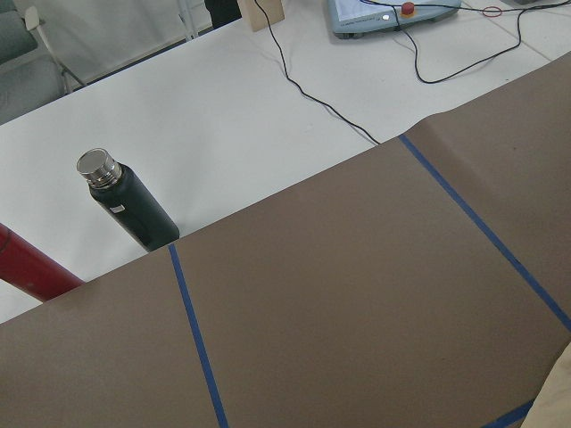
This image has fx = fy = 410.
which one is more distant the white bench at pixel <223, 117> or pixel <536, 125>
the white bench at pixel <223, 117>
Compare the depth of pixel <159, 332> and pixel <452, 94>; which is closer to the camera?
pixel <159, 332>
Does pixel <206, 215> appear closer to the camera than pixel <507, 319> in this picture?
no
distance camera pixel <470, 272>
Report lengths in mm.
roughly 522 millimetres
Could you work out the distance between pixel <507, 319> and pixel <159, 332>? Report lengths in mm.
roughly 437 millimetres
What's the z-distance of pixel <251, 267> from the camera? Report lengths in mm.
roughly 588 millimetres
